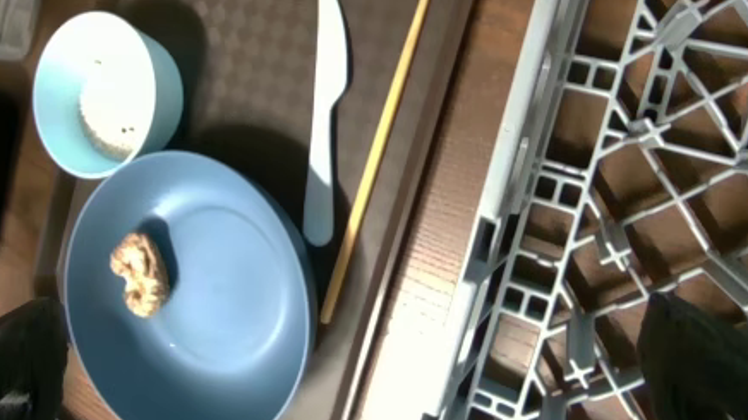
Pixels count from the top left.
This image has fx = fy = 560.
<question>To keep clear of the light blue cup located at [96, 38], which way should the gripper head, right or left, from the camera's view?</question>
<answer>right</answer>
<question>If the light blue cup were shoved to the right across the picture, would it head toward the middle or the edge?</question>
<answer>the middle</answer>
